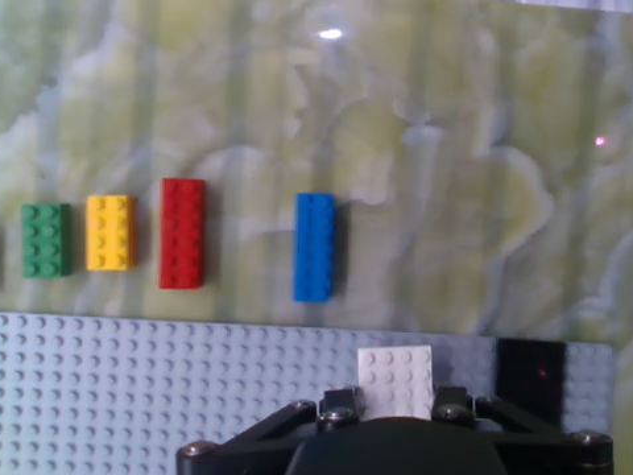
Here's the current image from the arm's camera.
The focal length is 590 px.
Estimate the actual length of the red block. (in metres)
0.05 m
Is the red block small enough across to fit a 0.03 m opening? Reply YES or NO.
YES
